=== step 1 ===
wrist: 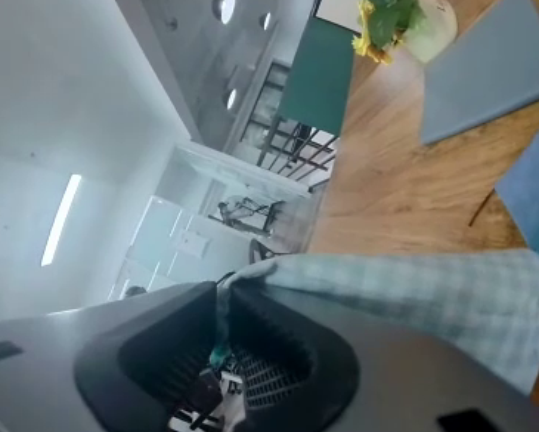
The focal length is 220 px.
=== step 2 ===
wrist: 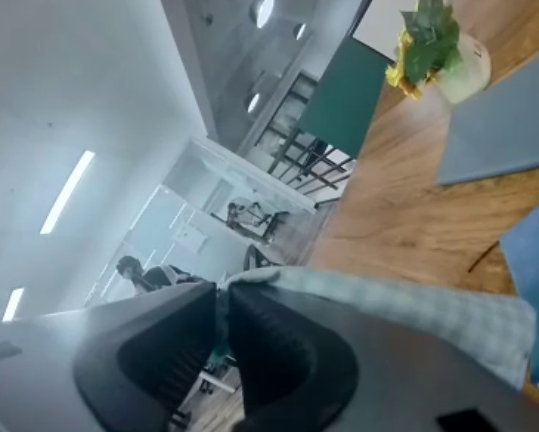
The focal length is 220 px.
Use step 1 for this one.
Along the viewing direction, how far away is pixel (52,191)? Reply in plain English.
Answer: Estimated at 2.05m.
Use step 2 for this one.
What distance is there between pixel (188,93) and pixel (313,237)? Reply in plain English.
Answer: approx 2.35m
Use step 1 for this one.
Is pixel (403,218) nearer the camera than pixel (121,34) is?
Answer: yes
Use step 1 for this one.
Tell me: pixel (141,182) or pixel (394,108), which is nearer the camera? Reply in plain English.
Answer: Pixel (394,108), I think.
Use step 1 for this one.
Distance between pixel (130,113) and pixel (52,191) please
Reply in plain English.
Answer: 1.64m
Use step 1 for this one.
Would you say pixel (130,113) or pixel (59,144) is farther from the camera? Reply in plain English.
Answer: Pixel (130,113).
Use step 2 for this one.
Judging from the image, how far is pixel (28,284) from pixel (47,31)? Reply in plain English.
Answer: Estimated: 3.63m.
